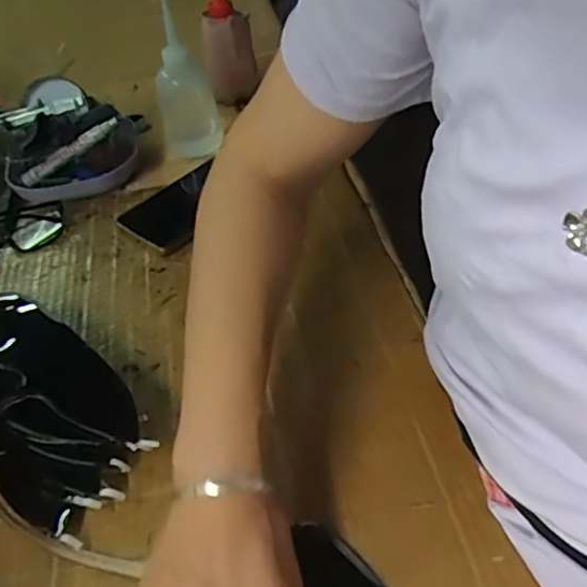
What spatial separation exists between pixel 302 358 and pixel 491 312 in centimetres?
23.7

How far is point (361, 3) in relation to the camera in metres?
0.298

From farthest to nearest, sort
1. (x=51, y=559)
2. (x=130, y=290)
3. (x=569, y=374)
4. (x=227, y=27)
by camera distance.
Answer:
(x=227, y=27), (x=130, y=290), (x=51, y=559), (x=569, y=374)

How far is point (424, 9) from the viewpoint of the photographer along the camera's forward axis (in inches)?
10.46

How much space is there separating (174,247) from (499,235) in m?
0.384

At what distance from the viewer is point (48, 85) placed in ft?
2.105

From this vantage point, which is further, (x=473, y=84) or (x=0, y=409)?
(x=0, y=409)

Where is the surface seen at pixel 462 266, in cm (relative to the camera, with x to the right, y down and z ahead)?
(7.3, -1.2, 26.8)

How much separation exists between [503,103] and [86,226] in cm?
48.7

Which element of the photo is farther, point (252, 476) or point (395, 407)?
point (395, 407)

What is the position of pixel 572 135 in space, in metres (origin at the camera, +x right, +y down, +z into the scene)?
(0.092, -0.052, 0.202)

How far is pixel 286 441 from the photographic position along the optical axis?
1.423ft

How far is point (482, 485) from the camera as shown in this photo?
0.388 meters

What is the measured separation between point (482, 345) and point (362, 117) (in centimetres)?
13.9

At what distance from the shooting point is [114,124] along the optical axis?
0.634 meters

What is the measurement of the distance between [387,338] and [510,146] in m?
0.278

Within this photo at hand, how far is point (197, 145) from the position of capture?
0.713 metres

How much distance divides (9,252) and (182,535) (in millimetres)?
383

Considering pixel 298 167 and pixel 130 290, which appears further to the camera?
pixel 130 290

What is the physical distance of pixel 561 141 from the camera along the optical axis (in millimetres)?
206

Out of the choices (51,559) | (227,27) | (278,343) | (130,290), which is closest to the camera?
(51,559)

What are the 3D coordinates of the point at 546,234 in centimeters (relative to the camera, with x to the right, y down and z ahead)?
(9.1, -2.1, 22.3)

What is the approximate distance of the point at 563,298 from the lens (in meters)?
0.225
